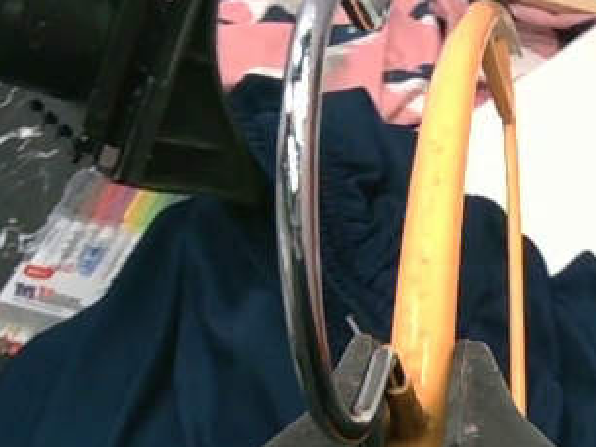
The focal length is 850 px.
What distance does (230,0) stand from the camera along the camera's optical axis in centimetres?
62.7

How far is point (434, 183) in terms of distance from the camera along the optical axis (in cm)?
16.3

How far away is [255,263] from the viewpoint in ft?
1.592

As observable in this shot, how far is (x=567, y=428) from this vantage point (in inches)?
13.63

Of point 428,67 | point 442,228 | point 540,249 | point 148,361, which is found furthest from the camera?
point 428,67

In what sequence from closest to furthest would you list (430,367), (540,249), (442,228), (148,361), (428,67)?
1. (430,367)
2. (442,228)
3. (540,249)
4. (148,361)
5. (428,67)

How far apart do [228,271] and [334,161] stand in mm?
91

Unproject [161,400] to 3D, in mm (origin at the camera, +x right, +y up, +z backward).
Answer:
(-72, -98, -488)

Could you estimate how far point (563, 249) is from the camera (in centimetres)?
43.2

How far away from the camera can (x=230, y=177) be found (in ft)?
1.401

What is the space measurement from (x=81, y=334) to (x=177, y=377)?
7.3cm

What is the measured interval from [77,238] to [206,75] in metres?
0.251

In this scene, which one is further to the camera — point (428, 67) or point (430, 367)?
point (428, 67)

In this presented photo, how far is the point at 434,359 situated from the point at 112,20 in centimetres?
27.3

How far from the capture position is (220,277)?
0.490 metres

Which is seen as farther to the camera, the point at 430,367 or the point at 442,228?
the point at 442,228

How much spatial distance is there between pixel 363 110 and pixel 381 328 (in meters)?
0.138

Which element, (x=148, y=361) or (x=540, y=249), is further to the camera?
(x=148, y=361)

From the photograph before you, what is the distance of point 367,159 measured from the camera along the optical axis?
1.449ft

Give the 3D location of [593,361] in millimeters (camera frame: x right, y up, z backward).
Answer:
(132, -62, -363)

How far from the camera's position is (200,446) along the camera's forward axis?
45.4 centimetres

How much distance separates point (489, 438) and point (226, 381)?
378mm

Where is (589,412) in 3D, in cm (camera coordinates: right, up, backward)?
(12.3, -8.0, -34.3)
